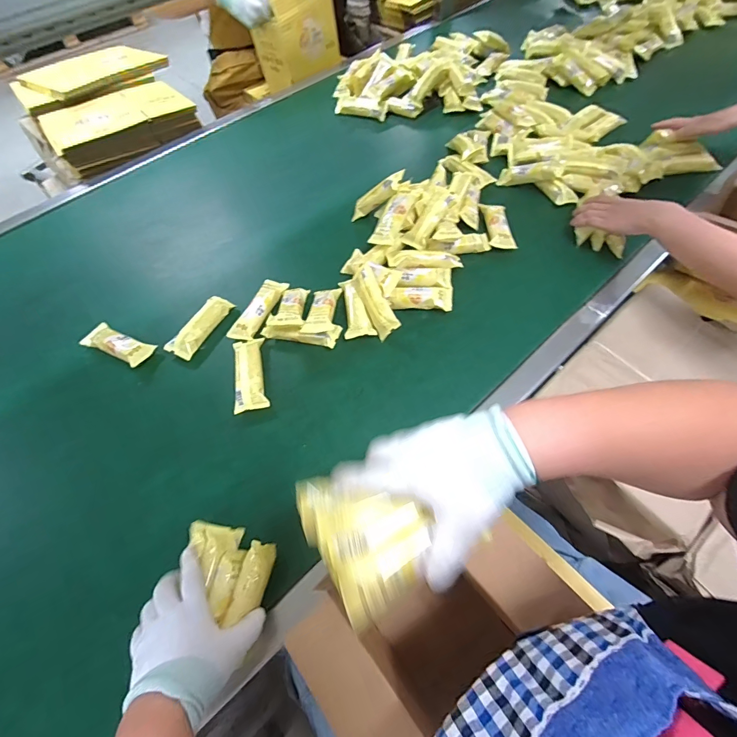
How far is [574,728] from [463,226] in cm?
72.5

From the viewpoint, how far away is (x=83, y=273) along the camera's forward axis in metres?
0.73

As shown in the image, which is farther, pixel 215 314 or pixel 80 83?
pixel 80 83

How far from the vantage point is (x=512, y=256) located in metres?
0.71

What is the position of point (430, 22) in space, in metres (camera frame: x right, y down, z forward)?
(0.201, -1.134, 1.222)

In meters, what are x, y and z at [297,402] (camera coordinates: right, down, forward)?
(-0.112, 0.054, 0.587)

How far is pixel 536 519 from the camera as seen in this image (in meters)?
0.60

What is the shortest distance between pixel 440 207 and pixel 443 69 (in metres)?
0.53

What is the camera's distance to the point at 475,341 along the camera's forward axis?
0.63 m

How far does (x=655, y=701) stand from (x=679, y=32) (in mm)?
1616

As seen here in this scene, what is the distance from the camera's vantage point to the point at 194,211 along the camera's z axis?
0.85 metres

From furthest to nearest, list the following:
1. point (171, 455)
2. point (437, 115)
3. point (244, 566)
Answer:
point (437, 115) → point (171, 455) → point (244, 566)

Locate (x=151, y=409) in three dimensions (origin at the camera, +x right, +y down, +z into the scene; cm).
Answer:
(-34.9, 6.6, 59.9)

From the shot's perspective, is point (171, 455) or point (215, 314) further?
point (215, 314)

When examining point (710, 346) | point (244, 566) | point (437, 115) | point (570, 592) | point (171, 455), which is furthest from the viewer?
point (437, 115)

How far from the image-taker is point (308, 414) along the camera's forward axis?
1.895ft

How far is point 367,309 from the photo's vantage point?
0.64 metres

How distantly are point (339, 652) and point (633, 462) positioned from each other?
329mm

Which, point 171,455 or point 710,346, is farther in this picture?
point 710,346

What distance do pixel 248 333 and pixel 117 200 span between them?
18.51 inches

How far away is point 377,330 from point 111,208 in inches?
25.22

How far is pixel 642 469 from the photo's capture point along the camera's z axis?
0.887 ft

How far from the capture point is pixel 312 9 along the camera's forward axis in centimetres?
102.4
